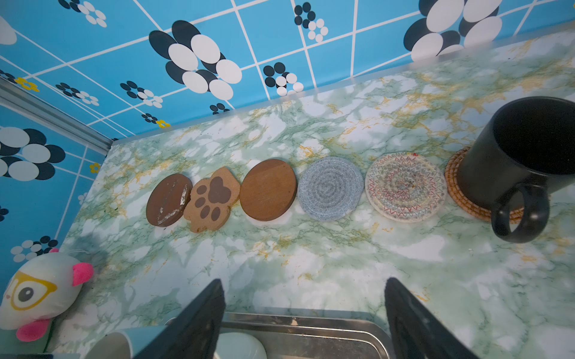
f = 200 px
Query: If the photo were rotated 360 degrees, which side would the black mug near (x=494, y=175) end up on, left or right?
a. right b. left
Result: a. right
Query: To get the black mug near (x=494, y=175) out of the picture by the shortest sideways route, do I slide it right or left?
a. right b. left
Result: a. right
